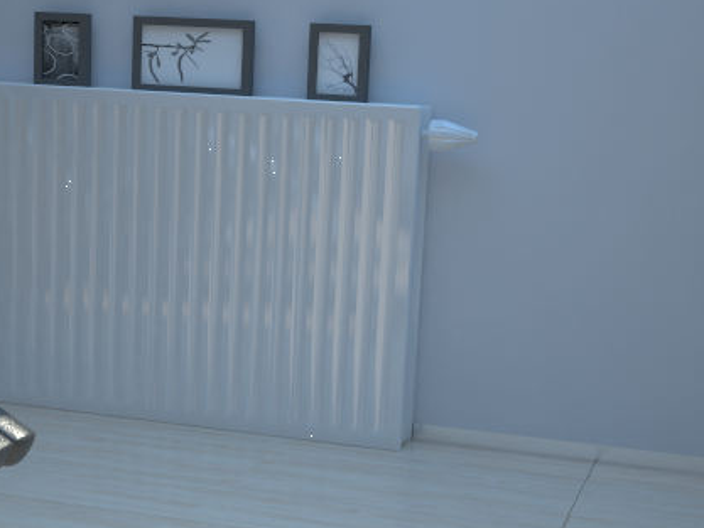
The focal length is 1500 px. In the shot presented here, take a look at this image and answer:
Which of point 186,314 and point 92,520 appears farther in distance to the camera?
point 186,314

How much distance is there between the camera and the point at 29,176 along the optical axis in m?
3.66

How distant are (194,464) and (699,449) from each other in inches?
45.2

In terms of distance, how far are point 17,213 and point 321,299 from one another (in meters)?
0.80

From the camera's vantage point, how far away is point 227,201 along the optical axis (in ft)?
11.6

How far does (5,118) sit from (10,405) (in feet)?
2.34

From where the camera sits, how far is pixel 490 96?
346 cm

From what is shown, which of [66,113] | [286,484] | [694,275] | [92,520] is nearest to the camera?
[92,520]

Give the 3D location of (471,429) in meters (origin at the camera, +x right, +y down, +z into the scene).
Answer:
(0.29, 0.40, 3.56)

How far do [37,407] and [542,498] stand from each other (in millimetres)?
1327

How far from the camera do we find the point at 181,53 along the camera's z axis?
360 cm

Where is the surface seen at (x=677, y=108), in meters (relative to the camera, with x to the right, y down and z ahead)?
(0.72, -0.34, 3.35)

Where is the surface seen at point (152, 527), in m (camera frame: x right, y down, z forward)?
(-0.38, 0.50, 2.83)

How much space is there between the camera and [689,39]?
3324 millimetres

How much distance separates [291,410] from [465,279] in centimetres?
52

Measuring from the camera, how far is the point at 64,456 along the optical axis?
3.29 m

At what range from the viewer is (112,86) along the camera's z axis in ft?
12.2

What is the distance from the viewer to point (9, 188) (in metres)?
3.68

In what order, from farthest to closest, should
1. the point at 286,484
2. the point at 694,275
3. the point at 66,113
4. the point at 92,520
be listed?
the point at 66,113 > the point at 694,275 > the point at 286,484 > the point at 92,520

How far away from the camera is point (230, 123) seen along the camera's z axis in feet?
11.5

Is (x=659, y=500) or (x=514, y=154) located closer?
(x=659, y=500)

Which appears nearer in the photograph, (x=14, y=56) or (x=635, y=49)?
(x=635, y=49)

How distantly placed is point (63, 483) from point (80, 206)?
2.66 ft
